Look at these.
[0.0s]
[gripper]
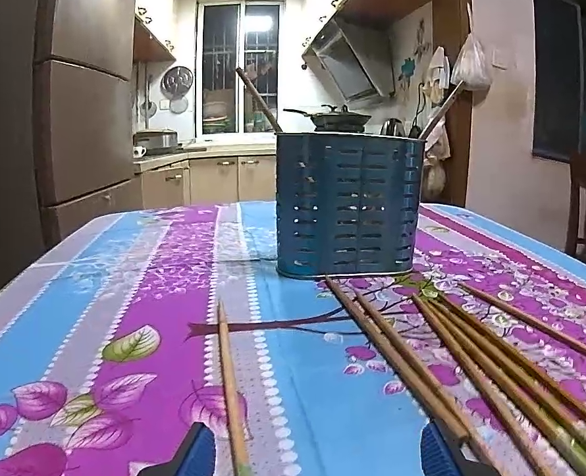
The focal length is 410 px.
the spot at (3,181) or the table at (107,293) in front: the table at (107,293)
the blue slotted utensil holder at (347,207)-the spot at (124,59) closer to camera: the blue slotted utensil holder at (347,207)
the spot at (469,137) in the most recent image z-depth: 1557 mm
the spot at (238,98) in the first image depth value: 3643 mm
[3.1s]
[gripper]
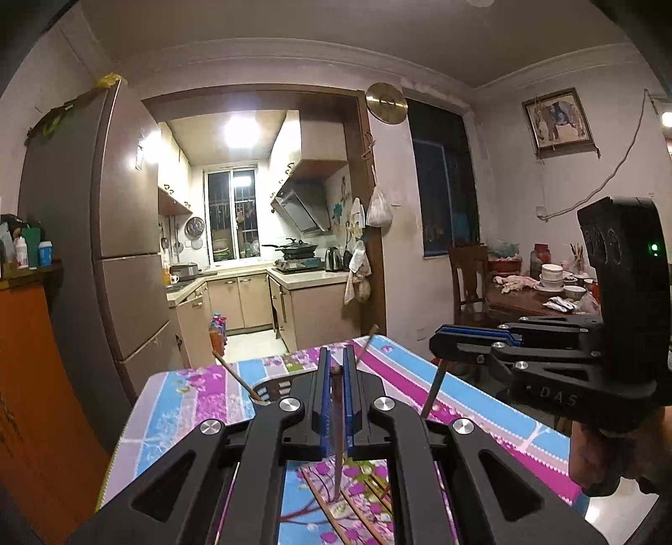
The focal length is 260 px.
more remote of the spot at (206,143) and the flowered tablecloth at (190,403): the spot at (206,143)
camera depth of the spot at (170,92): 1019 mm
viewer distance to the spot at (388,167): 1596 mm
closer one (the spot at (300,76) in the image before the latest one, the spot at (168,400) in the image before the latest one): the spot at (168,400) in the image before the latest one
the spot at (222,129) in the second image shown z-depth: 2125 mm
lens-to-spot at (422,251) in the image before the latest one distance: 494 mm
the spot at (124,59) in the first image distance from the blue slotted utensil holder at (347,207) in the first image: 1157 mm
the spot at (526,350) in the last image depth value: 108 mm
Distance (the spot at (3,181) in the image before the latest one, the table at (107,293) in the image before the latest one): 695 mm
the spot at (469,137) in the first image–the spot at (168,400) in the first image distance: 1654 mm
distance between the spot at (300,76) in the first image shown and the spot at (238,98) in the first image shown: 606 mm
